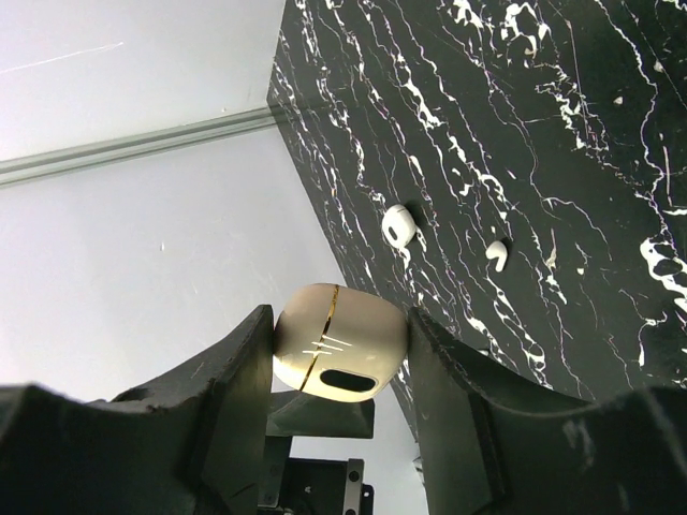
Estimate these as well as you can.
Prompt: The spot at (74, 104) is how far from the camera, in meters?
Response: Around 0.624 meters.

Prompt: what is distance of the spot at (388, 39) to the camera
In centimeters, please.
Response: Around 43.7 centimeters.

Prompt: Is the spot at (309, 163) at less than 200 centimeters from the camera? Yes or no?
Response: Yes.

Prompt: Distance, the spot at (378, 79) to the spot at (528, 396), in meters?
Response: Around 0.465 meters.

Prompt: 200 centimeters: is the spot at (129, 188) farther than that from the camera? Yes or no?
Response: No.

